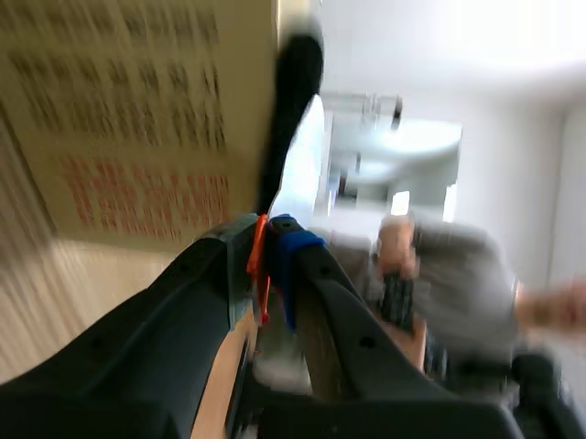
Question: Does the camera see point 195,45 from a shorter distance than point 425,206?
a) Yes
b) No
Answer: a

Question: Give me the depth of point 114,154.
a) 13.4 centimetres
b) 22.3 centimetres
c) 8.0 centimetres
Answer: a

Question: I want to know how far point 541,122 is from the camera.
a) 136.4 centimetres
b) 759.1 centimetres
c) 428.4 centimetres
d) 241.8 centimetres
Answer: d

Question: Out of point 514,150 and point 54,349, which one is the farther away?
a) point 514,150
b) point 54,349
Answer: a

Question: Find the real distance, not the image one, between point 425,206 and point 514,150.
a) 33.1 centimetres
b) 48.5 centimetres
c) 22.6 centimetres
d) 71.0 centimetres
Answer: d

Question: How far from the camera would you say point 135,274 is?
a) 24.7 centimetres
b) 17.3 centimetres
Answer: a

